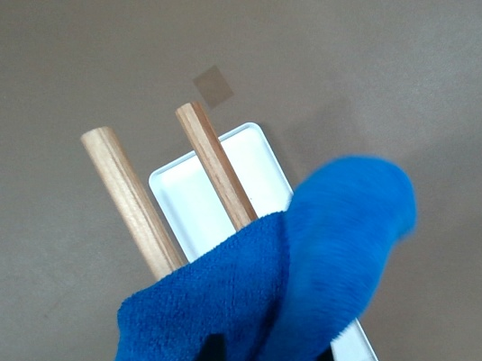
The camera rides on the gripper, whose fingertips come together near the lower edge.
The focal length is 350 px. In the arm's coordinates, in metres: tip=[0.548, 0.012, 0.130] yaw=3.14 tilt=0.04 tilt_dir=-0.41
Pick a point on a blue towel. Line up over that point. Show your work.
Blue towel: at (289, 281)
Spot straight below the gripper: (269, 351)
Gap right in the picture ≈ 0.011 m
Gap up in the picture ≈ 0.038 m
Picture right, in the arm's axes = (cos(yaw), sin(yaw)) = (cos(3.14), sin(3.14)) = (-1.000, 0.002)
Picture up, in the arm's axes = (-sin(yaw), cos(yaw)) = (-0.002, -1.000)
Move = gap right * picture right + gap up * picture up = 0.011 * (-1.000, 0.002) + 0.038 * (-0.002, -1.000) = (-0.011, -0.038) m
Target = tip + move = (0.548, 0.012) + (-0.011, -0.038) = (0.537, -0.026) m
Length of the move = sqrt((-0.011)^2 + (-0.038)^2) = 0.040 m
Lined up before the move (within 0.02 m)? 0.040 >= 0.02, so no
